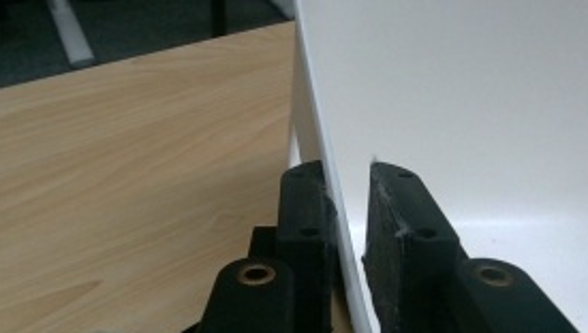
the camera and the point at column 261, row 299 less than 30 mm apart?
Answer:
no
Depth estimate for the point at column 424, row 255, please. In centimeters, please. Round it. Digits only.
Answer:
7
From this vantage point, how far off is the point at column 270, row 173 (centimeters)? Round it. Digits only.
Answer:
30
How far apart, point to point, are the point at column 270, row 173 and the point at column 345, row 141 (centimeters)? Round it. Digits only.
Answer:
9
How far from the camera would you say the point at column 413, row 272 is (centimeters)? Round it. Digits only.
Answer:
7
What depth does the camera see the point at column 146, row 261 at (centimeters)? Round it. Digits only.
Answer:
25
